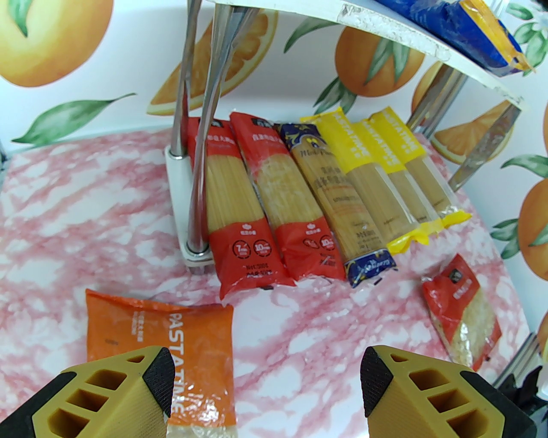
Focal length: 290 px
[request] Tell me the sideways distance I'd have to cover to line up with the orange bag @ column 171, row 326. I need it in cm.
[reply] Left by 9.3 cm
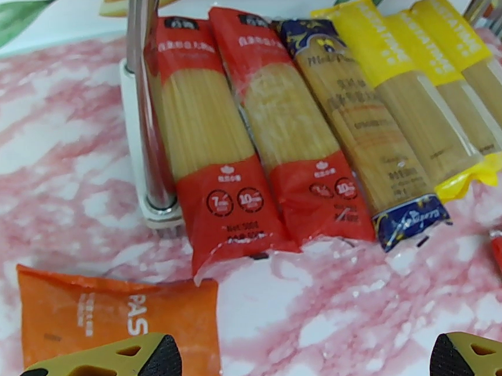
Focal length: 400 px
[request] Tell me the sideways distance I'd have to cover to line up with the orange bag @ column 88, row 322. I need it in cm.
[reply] Left by 15.7 cm
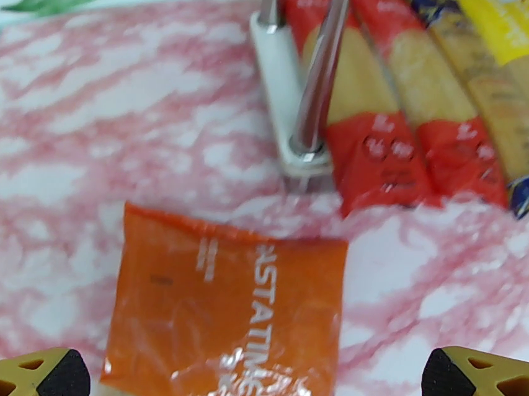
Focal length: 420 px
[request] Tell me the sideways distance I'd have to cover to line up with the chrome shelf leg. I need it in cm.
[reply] Right by 5.4 cm
